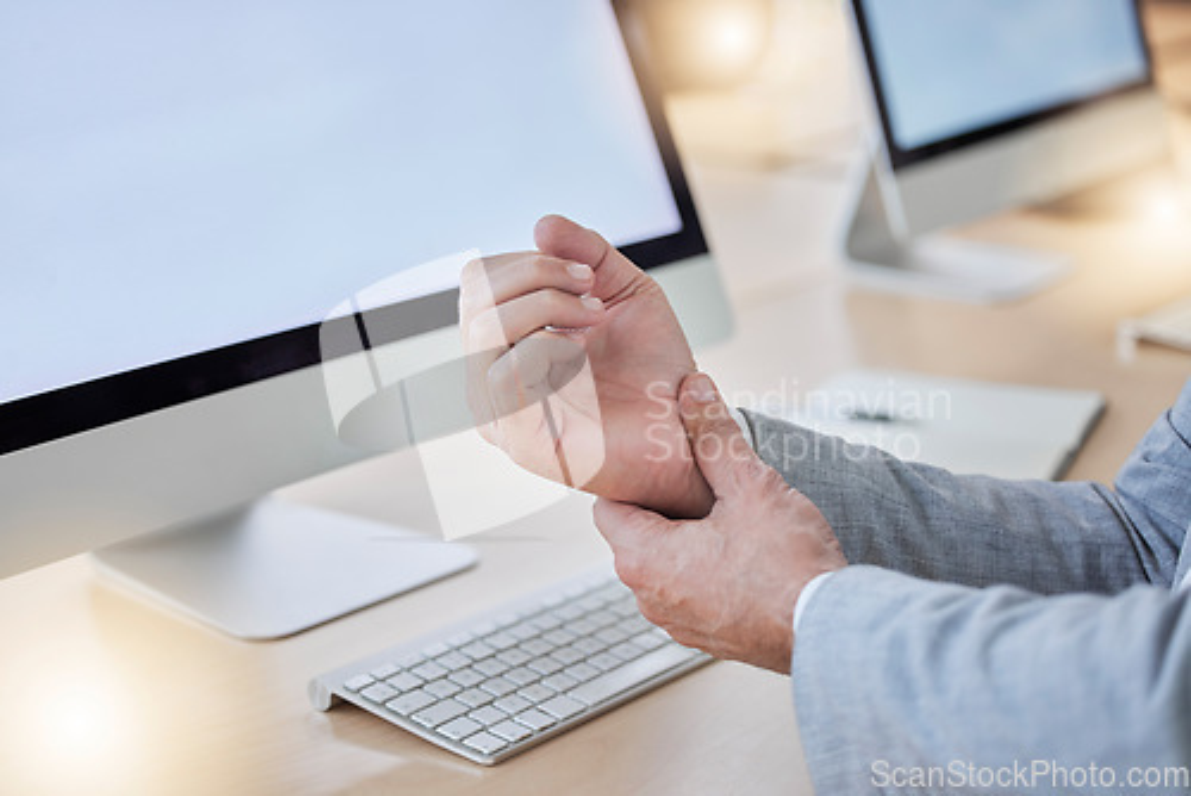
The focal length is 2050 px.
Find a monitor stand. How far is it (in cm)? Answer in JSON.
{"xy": [279, 566], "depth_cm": 126.5}
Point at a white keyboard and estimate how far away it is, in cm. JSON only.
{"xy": [515, 668], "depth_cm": 112.7}
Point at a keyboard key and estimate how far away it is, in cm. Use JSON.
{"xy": [630, 675], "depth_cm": 112.1}
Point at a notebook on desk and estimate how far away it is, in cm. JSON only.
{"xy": [953, 420], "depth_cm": 141.3}
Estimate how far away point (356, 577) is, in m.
1.262
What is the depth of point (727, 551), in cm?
103.9
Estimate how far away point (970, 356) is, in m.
1.564
